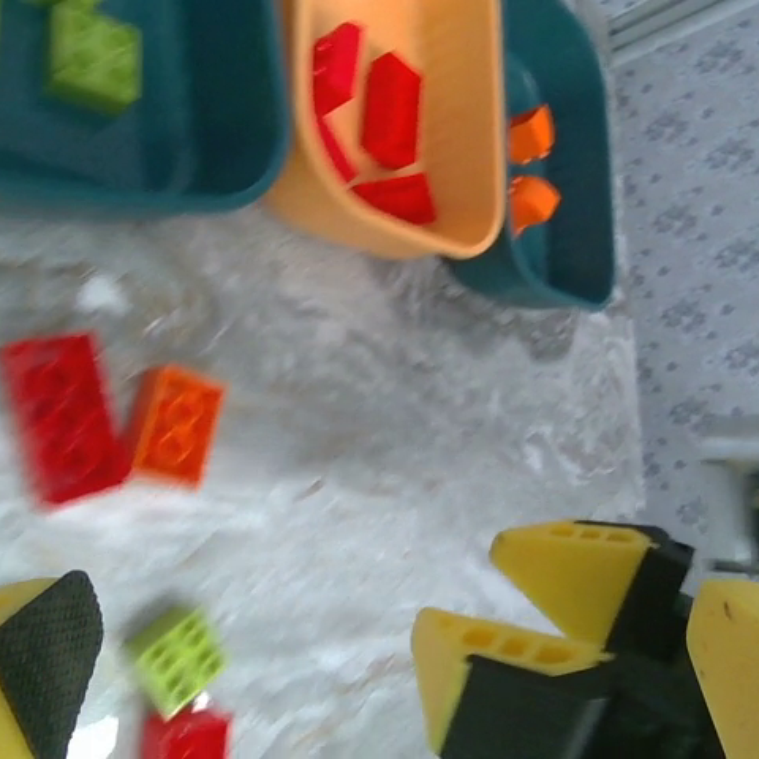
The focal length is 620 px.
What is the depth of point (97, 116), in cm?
27.3
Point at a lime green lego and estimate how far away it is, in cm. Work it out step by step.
Location: (176, 655)
Endpoints: (153, 624), (199, 693)
Size in the image = sqrt((199 - 153)^2 + (693 - 624)^2) = 83 px
Physical size ≈ 3.6 cm
Distance = focal length * physical size / size in the image = 620 * 3.6 / 83 = 26.9 cm
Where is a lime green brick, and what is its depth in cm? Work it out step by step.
Location: (95, 51)
Endpoints: (49, 57), (141, 57)
Size in the image = 141 - 49 = 92 px
Physical size ≈ 3.7 cm
Distance = focal length * physical size / size in the image = 620 * 3.7 / 92 = 24.9 cm
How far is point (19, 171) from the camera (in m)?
0.25
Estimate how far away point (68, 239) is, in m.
0.26
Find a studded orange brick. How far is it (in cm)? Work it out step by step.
Location: (176, 410)
Endpoints: (159, 477), (187, 371)
Size in the image = sqrt((187 - 159)^2 + (477 - 371)^2) = 110 px
Physical size ≈ 4.7 cm
Distance = focal length * physical size / size in the image = 620 * 4.7 / 110 = 26.5 cm
